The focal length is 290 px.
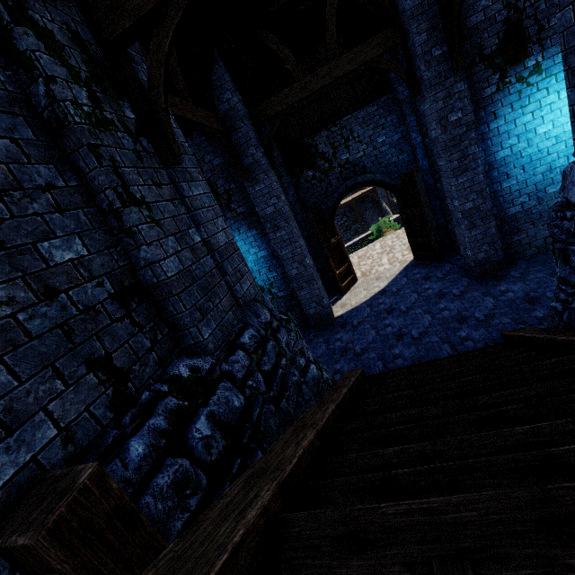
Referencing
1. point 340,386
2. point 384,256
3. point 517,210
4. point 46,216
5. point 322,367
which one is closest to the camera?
point 46,216

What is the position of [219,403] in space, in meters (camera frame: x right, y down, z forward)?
(-0.61, 1.05, 2.60)

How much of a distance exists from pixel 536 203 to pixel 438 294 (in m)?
3.41

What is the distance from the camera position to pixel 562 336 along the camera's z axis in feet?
11.3

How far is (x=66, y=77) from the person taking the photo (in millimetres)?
2449

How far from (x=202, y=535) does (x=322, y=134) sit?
1166 centimetres

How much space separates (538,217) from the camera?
25.8 ft

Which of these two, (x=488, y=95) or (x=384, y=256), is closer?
(x=488, y=95)

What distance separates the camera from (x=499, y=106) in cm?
712

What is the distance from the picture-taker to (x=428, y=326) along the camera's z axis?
7.37 m

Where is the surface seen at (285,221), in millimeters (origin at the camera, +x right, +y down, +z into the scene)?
(-68, -2010, 8750)

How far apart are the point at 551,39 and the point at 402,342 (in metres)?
7.71

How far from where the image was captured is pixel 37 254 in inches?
80.4

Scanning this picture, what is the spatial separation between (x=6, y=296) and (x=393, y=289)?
392 inches

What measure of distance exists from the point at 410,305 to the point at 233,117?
743 centimetres

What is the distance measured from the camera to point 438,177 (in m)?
9.48

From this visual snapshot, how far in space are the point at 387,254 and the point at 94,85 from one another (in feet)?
42.5

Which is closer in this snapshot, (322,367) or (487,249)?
(322,367)

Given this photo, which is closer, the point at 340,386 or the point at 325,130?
the point at 340,386

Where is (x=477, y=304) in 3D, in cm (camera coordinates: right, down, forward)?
(486, 42, 735)

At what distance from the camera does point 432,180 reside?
1020cm

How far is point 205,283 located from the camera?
3.35m

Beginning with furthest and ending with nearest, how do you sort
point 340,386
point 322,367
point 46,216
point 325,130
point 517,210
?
point 325,130
point 517,210
point 322,367
point 340,386
point 46,216
